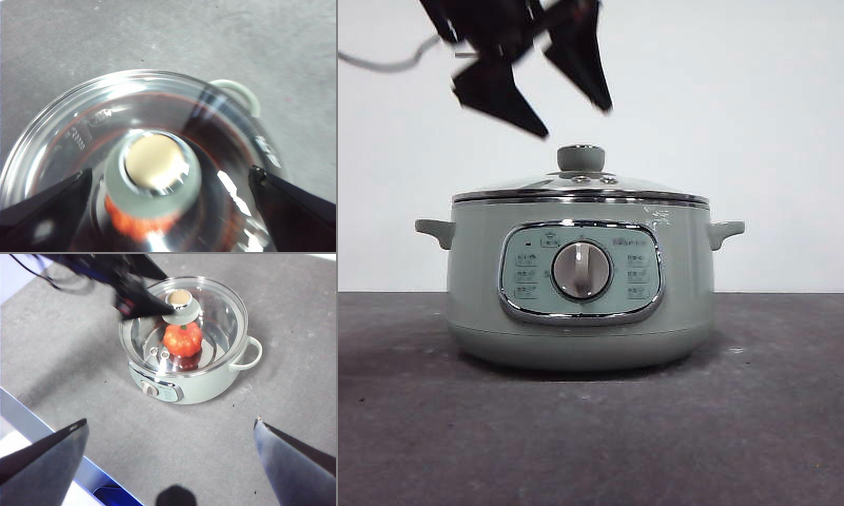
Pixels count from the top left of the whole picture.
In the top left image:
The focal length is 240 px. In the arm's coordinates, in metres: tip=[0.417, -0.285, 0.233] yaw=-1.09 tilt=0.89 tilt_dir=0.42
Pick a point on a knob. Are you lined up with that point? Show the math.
Knob: at (154, 163)
Where the gripper would land if it went straight down: (168, 189)
Offset right in the image ≈ -0.009 m
Offset up in the image ≈ 0.015 m
Image right, in the arm's axes = (cos(yaw), sin(yaw)) = (cos(-1.09), sin(-1.09)) = (0.462, -0.887)
Image up, in the arm's axes = (-sin(yaw), cos(yaw)) = (0.887, 0.462)
Move = offset right × image right + offset up × image up = -0.009 × (0.462, -0.887) + 0.015 × (0.887, 0.462) = (0.009, 0.015) m
Goal = tip + move = (0.417, -0.285) + (0.009, 0.015) = (0.426, -0.270) m
Distance to move = √(0.009² + 0.015²) = 0.017 m
Lined up (within 0.02 m)? 0.017 < 0.02, so yes
